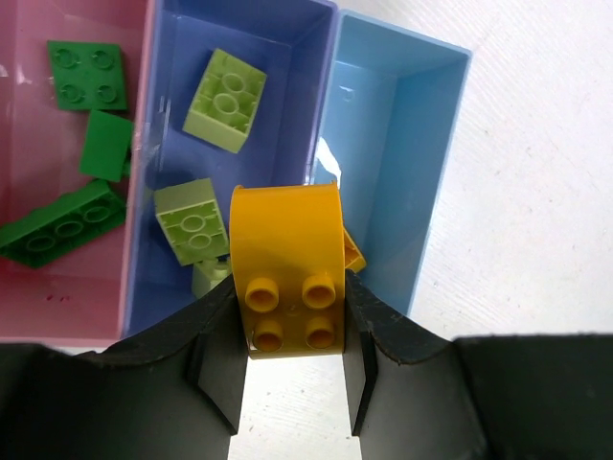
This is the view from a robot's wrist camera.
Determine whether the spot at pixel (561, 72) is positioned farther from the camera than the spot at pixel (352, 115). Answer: Yes
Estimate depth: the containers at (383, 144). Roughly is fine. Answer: Roughly 10 inches
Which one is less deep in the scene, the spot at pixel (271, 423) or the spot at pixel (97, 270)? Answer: The spot at pixel (97, 270)
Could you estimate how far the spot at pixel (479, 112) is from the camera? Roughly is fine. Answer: Roughly 11 inches
